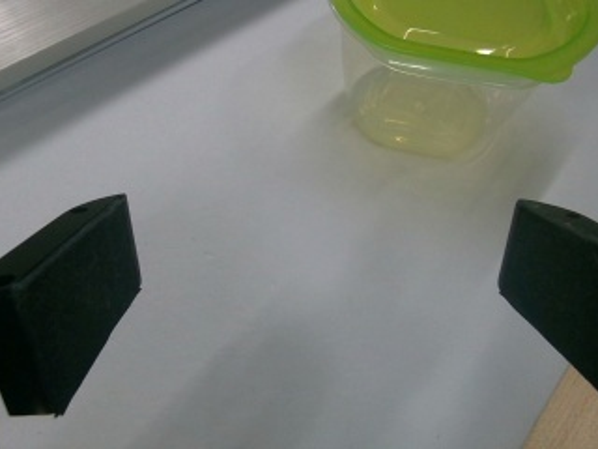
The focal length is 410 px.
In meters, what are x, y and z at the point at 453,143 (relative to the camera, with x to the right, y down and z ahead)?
(0.074, -0.039, 0.196)

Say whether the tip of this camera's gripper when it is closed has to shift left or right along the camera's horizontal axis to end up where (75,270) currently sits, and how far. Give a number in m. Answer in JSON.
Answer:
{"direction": "left", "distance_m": 0.050}

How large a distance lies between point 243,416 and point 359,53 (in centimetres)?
19.7

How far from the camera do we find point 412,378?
0.136 meters

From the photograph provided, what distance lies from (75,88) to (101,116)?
2.8 centimetres

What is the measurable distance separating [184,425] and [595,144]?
0.721ft

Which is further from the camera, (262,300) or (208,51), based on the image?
(208,51)

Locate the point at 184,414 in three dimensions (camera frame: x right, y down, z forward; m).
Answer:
(-0.037, 0.060, 0.128)

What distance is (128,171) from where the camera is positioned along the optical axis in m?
0.181

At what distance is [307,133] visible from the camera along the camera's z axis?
0.645 ft

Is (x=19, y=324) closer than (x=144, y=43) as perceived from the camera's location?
Yes

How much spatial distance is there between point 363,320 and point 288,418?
0.137 feet

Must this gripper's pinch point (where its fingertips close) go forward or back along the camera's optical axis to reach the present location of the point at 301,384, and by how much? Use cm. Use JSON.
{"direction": "forward", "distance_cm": 2.2}

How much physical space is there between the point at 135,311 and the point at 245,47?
0.162m

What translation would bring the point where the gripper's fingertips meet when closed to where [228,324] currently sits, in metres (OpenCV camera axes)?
(-0.033, 0.034, 0.032)

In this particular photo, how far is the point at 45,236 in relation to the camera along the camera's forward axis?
0.078m

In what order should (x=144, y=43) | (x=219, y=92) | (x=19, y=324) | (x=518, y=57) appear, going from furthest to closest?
1. (x=144, y=43)
2. (x=219, y=92)
3. (x=518, y=57)
4. (x=19, y=324)

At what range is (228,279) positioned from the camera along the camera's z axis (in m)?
0.154

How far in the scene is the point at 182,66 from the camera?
0.222 metres

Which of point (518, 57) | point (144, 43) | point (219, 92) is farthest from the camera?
point (144, 43)

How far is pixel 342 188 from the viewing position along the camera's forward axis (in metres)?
0.179

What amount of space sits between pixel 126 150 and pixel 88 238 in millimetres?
120

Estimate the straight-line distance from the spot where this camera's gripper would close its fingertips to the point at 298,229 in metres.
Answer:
0.056

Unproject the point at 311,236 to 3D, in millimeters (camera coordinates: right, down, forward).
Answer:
(5, 5, 165)

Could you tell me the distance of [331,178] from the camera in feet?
0.597

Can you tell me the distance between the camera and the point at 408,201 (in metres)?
0.177

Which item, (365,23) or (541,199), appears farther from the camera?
(541,199)
